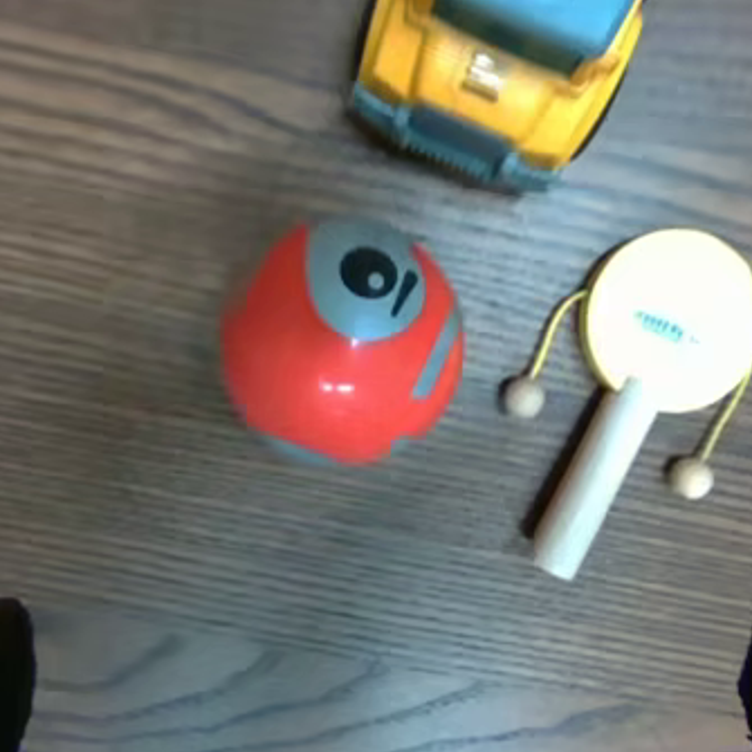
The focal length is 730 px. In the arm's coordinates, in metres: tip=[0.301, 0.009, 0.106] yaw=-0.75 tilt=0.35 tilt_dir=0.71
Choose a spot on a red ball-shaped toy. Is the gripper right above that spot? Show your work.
Red ball-shaped toy: at (342, 335)
Spot straight below the gripper: (376, 453)
Gap right in the image ≈ -0.008 m
Gap up in the image ≈ 0.036 m
Image right, in the arm's axes = (cos(yaw), sin(yaw)) = (cos(-0.75), sin(-0.75)) = (0.732, -0.682)
Image up, in the arm's axes = (-sin(yaw), cos(yaw)) = (0.682, 0.732)
Move = gap right × image right + gap up × image up = -0.008 × (0.732, -0.682) + 0.036 × (0.682, 0.732) = (0.019, 0.032) m
Goal = tip + move = (0.301, 0.009) + (0.019, 0.032) = (0.320, 0.041) m
Length of the move = √(0.019² + 0.032²) = 0.037 m
Lined up (within 0.02 m)? 0.037 ≥ 0.02, so no
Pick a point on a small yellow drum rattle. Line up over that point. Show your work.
Small yellow drum rattle: at (672, 301)
Spot straight below the gripper: (376, 453)
Gap right in the image ≈ 0.081 m
Gap up in the image ≈ 0.044 m
Image right, in the arm's axes = (cos(yaw), sin(yaw)) = (cos(-0.75), sin(-0.75)) = (0.732, -0.682)
Image up, in the arm's axes = (-sin(yaw), cos(yaw)) = (0.682, 0.732)
Move = gap right × image right + gap up × image up = 0.081 × (0.732, -0.682) + 0.044 × (0.682, 0.732) = (0.089, -0.023) m
Goal = tip + move = (0.301, 0.009) + (0.089, -0.023) = (0.390, -0.014) m
Length of the move = √(0.089² + (-0.023)²) = 0.092 m
Lined up before moving (within 0.02 m)? 0.092 ≥ 0.02, so no
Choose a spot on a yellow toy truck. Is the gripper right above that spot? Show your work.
Yellow toy truck: at (497, 50)
Spot straight below the gripper: (376, 453)
Gap right in the image ≈ 0.024 m
Gap up in the image ≈ 0.096 m
Image right, in the arm's axes = (cos(yaw), sin(yaw)) = (cos(-0.75), sin(-0.75)) = (0.732, -0.682)
Image up, in the arm's axes = (-sin(yaw), cos(yaw)) = (0.682, 0.732)
Move = gap right × image right + gap up × image up = 0.024 × (0.732, -0.682) + 0.096 × (0.682, 0.732) = (0.083, 0.054) m
Goal = tip + move = (0.301, 0.009) + (0.083, 0.054) = (0.384, 0.063) m
Length of the move = √(0.083² + 0.054²) = 0.099 m
Lined up (within 0.02 m)? 0.099 ≥ 0.02, so no
